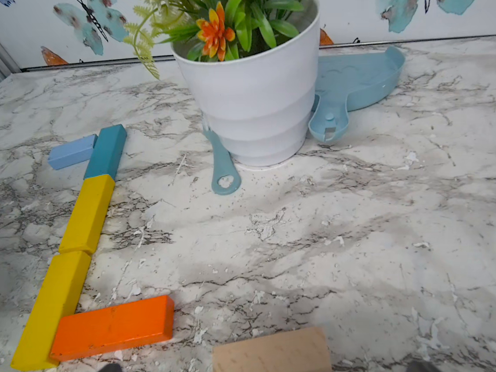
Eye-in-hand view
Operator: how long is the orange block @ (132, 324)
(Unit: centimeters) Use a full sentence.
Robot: In the real world, the longest dimension of the orange block @ (132, 324) is about 9.3 cm.
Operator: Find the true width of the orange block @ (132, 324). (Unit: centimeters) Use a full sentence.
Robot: In reality, the orange block @ (132, 324) is 3.1 cm wide.
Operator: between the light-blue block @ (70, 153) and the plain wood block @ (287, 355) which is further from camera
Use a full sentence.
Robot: Depth comparison of the light-blue block @ (70, 153) and the plain wood block @ (287, 355): the farther is the light-blue block.
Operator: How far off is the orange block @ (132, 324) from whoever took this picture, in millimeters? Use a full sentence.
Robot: The camera is separated from the orange block @ (132, 324) by 219 mm.
